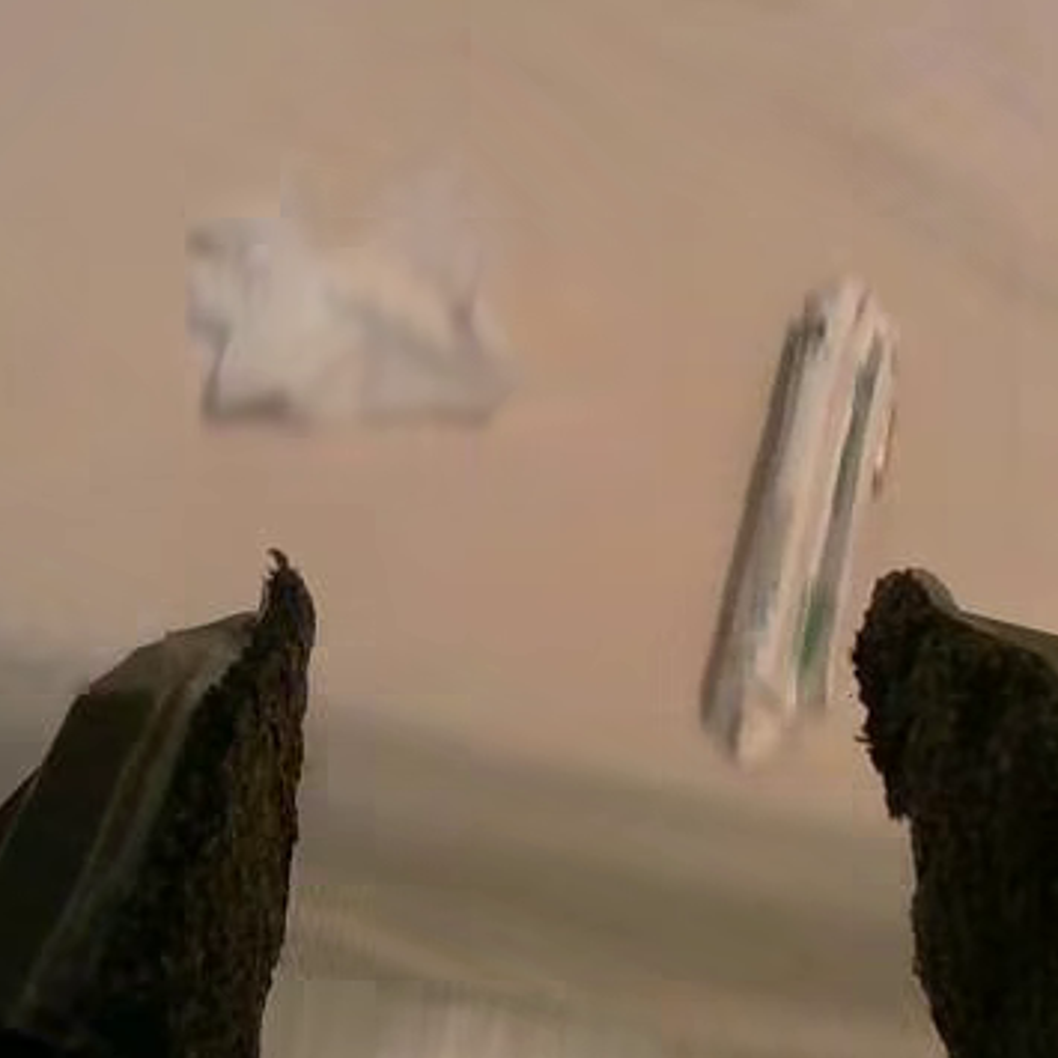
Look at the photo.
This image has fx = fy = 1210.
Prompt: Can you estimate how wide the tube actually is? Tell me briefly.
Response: Roughly 3.1cm.

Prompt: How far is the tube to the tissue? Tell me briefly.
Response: Best guess: 12.9cm.

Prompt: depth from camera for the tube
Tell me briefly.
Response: Somewhere near 30.7cm.

